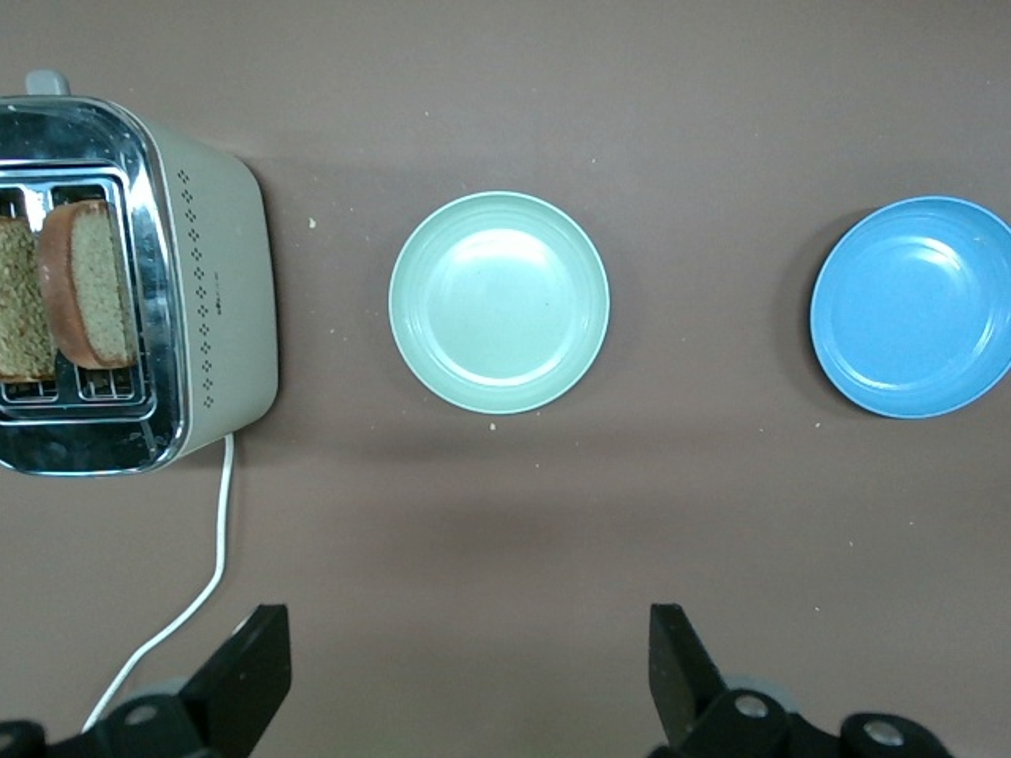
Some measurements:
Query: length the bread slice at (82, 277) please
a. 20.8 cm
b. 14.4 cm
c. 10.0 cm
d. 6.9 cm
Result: c. 10.0 cm
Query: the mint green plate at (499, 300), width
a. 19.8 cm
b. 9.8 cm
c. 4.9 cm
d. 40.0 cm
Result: a. 19.8 cm
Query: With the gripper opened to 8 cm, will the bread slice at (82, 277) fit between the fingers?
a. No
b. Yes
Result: b. Yes
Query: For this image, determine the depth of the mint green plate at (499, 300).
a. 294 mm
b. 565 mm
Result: b. 565 mm
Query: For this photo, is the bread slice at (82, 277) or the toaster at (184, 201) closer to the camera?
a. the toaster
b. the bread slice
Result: b. the bread slice
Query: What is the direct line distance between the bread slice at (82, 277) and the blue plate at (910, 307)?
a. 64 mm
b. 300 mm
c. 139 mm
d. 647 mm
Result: d. 647 mm
